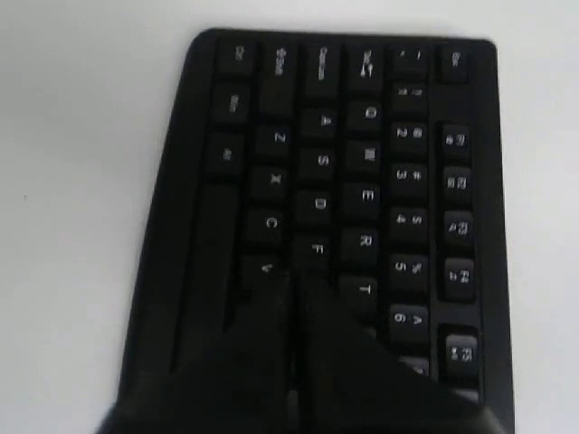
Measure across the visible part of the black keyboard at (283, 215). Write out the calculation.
Real size ≈ 14.2 cm
Opposite edges: (153, 202), (504, 237)
Size in the image = √((504 - 153)² + (237 - 202)²) = 353 px
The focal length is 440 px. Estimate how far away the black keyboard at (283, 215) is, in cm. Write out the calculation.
Distance from the camera = focal length · real size / size in the image = 440 · 14.2 / 353 = 17.7 cm
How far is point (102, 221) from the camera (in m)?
0.198
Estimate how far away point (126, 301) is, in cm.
18.8
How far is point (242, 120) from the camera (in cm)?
19.0
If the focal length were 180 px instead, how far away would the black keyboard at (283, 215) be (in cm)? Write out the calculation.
Distance from the camera = focal length · real size / size in the image = 180 · 14.2 / 353 = 7.2 cm
